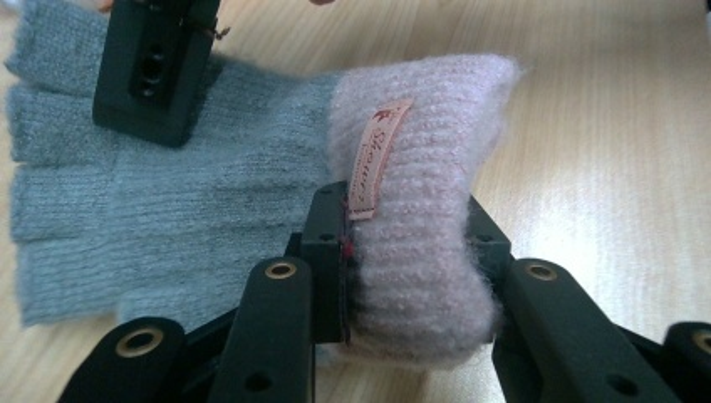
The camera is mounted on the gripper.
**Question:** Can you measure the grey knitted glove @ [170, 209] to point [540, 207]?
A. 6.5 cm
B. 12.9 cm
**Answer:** B.

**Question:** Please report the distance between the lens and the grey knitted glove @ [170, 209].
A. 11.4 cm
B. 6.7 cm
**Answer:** A.

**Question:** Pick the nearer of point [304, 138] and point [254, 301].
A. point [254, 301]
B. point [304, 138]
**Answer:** A.

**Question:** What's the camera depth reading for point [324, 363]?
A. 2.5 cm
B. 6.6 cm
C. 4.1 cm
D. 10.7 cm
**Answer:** D.

